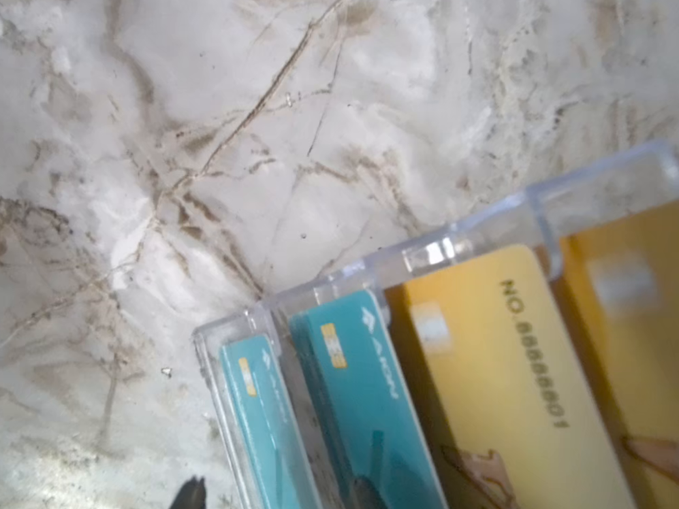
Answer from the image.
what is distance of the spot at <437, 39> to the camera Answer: 18.5 cm
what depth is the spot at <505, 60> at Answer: 18.7 cm
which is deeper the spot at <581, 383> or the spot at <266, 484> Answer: the spot at <266, 484>
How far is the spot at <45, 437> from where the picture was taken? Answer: 15.5 cm
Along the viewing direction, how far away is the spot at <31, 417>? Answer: 15.5 cm
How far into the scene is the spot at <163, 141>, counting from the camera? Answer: 17.1 cm
